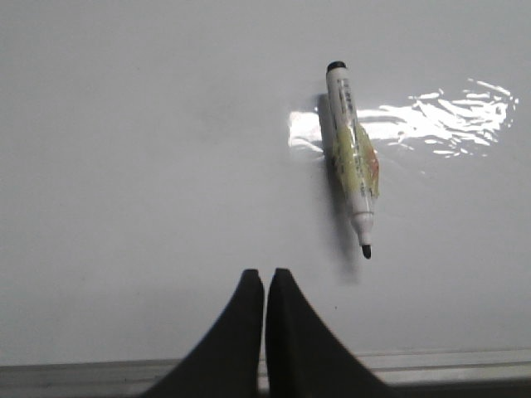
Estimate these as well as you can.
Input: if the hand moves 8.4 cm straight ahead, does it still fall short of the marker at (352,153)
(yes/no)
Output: yes
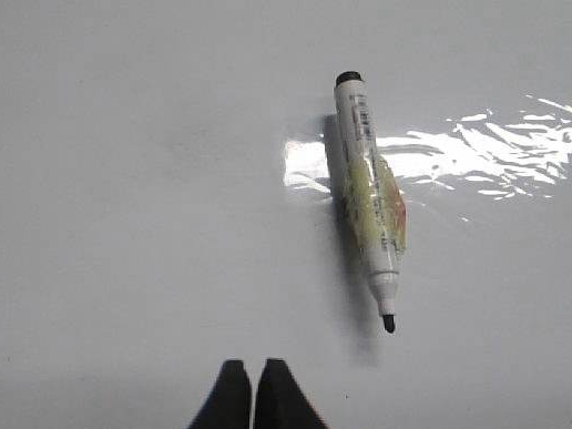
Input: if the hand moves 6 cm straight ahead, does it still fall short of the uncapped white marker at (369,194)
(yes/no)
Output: yes
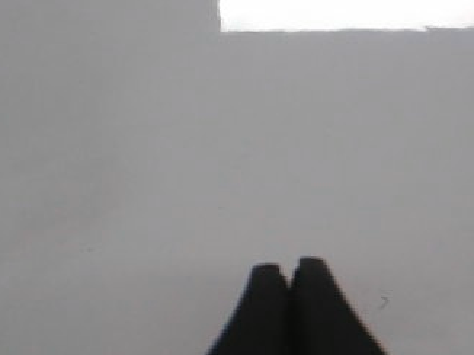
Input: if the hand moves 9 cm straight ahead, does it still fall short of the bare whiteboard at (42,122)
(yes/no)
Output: yes
